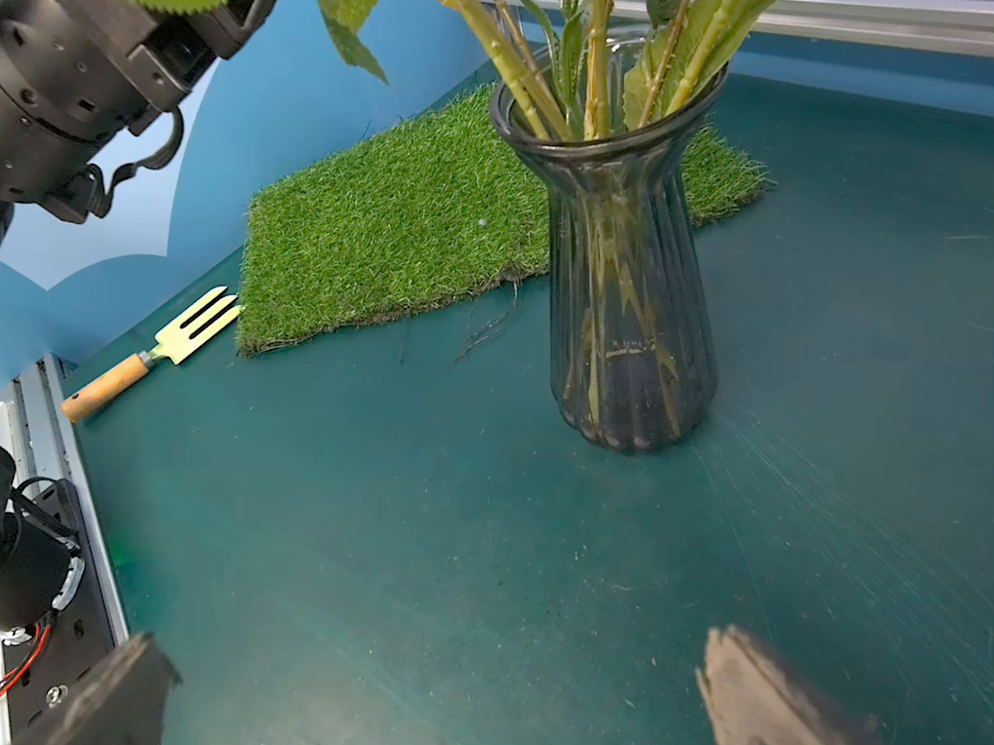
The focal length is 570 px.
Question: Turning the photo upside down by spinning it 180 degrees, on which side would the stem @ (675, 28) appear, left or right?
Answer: Left.

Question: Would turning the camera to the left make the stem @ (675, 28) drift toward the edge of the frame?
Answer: Yes.

